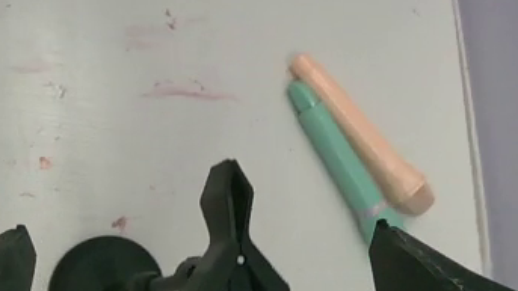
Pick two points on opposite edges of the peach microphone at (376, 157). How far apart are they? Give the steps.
Actual size ≈ 23.2 cm
Endpoints: (290, 64), (426, 210)
Apparent size = sqrt((426 - 290)^2 + (210 - 64)^2) = 200 px
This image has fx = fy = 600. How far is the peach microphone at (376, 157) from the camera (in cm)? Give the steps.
Depth = focal length * actual size / apparent size = 600 * 23.2 / 200 = 69.6 cm
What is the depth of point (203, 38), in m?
0.670
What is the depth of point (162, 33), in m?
0.652
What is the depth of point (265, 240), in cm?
64.3
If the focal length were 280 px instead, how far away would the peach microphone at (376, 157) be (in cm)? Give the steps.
Depth = focal length * actual size / apparent size = 280 * 23.2 / 200 = 32.5 cm
